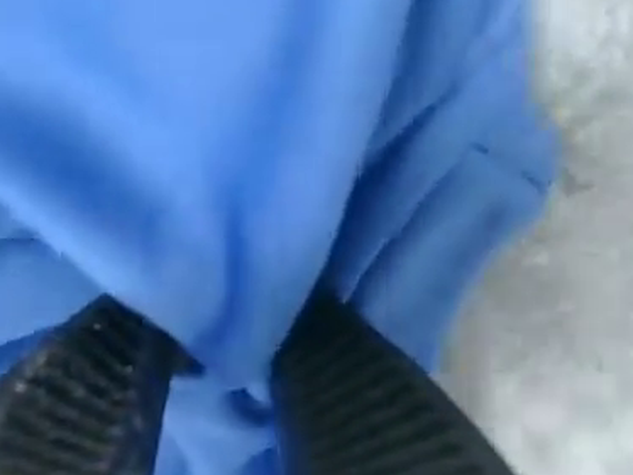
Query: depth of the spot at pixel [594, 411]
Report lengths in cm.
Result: 13.6 cm
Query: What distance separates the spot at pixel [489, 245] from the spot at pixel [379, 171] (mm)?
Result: 20 mm
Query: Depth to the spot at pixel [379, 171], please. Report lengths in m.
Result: 0.104 m
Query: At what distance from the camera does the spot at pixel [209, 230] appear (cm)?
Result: 10.6 cm
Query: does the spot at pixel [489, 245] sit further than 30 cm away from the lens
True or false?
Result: False
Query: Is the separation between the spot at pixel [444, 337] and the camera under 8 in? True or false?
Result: True
